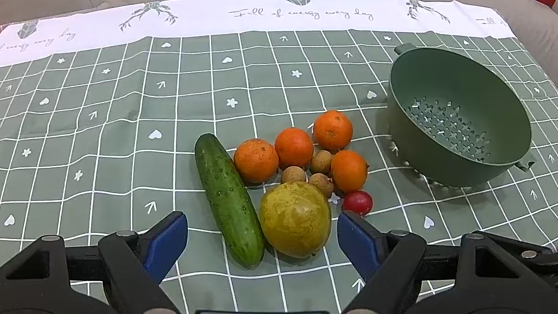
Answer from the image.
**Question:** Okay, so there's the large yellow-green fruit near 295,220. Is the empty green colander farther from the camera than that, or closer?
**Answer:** Farther

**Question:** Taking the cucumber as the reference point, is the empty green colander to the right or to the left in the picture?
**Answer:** Right

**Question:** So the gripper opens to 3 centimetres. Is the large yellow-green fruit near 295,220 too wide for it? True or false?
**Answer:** True

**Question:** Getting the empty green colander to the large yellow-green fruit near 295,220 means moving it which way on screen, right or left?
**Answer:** Left

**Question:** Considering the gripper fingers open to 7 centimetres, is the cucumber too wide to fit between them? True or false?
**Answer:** False

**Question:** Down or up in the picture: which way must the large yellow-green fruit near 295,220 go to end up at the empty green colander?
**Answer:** Up

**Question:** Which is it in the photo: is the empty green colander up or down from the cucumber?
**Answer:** Up

